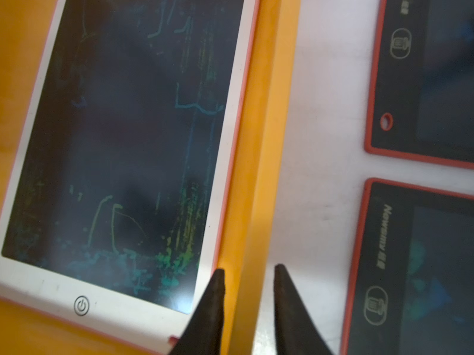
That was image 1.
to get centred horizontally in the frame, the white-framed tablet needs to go right.
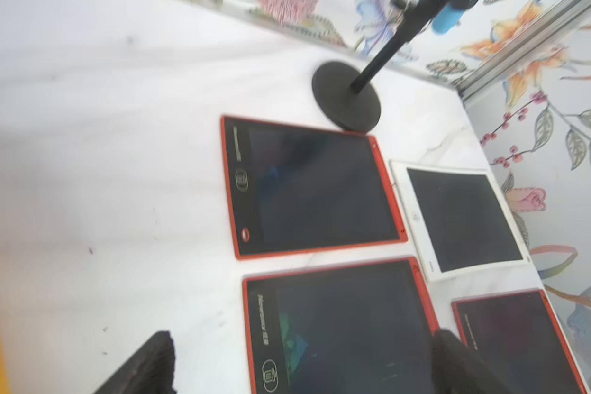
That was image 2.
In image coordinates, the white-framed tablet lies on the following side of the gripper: right.
